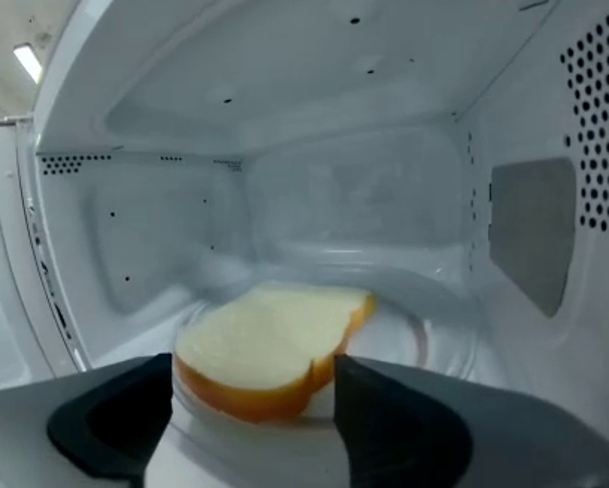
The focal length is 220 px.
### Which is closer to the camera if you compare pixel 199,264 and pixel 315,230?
pixel 199,264

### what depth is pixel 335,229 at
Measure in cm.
32.1 cm

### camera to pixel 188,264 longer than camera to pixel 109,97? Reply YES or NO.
YES

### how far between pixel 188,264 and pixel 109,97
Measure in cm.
20.1 cm

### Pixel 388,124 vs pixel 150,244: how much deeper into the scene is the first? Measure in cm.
5.0 cm

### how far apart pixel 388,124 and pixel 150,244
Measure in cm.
29.2 cm

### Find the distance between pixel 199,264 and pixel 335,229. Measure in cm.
19.0 cm

